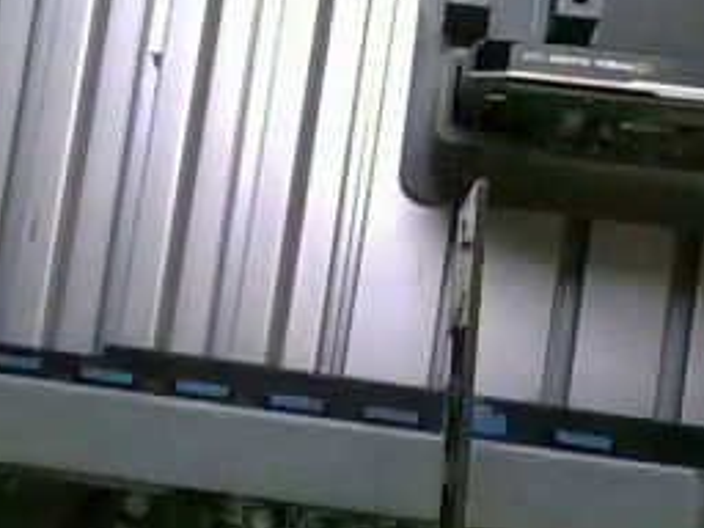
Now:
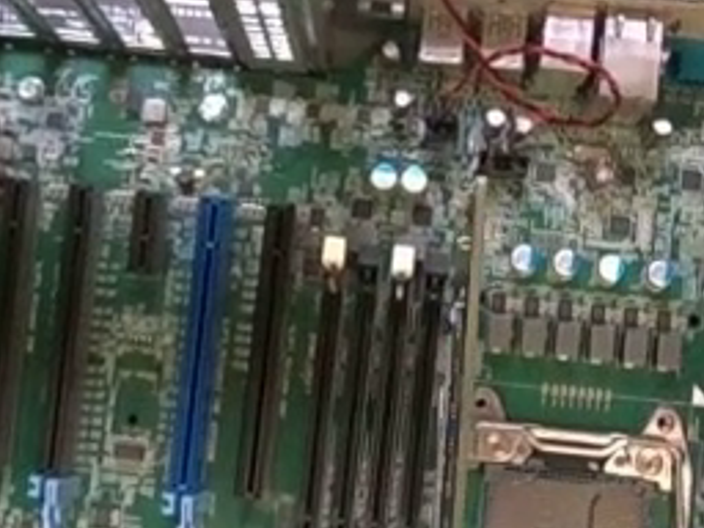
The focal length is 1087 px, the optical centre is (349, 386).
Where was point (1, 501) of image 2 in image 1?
out of view
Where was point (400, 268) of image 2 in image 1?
out of view
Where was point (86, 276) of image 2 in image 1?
out of view
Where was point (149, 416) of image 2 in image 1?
out of view
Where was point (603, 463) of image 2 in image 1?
out of view
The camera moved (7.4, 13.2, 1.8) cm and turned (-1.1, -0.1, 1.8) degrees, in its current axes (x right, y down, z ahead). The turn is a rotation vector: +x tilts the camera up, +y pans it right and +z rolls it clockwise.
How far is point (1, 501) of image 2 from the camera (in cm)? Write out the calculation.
Same point in image 1: out of view, so can't triangulate
Estimated depth ≈ 33.7 cm
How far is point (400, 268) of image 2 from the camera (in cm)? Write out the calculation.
Same point in image 1: out of view, so can't triangulate
Estimated depth ≈ 31.7 cm
